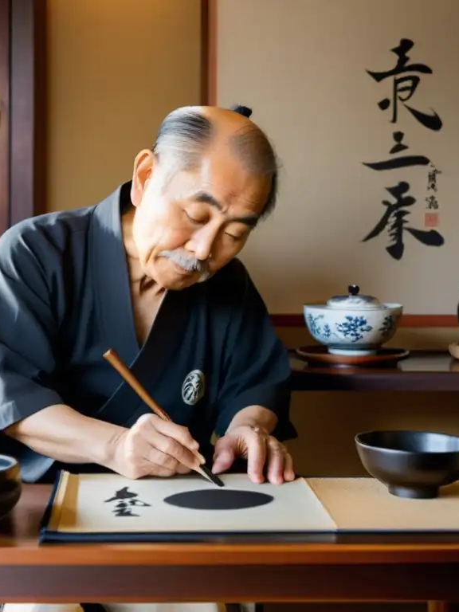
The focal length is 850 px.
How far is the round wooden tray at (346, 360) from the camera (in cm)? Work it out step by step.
Opposite edges: (295, 352), (407, 357)
Real size ≈ 33.4 cm
Size in pixels = √((407 - 295)² + (357 - 352)²) = 112 px
Depth = focal length × real size / size in pixels = 850 × 33.4 / 112 = 253.5 cm
